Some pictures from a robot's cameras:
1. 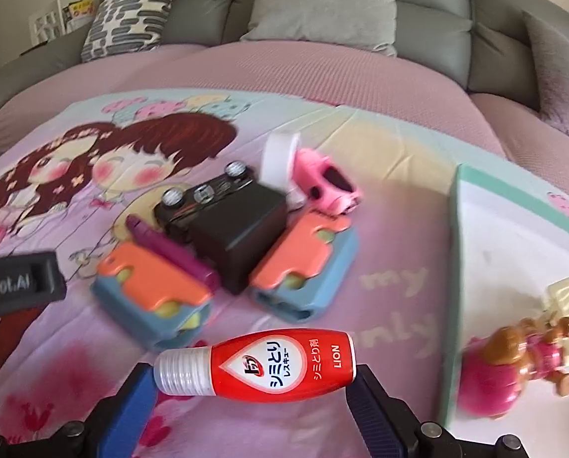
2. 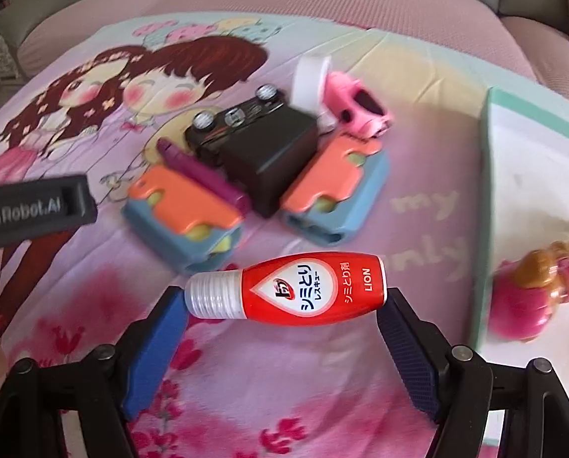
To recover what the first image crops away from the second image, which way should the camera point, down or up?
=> down
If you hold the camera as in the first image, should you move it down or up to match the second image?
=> down
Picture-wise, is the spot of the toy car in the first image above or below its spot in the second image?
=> below
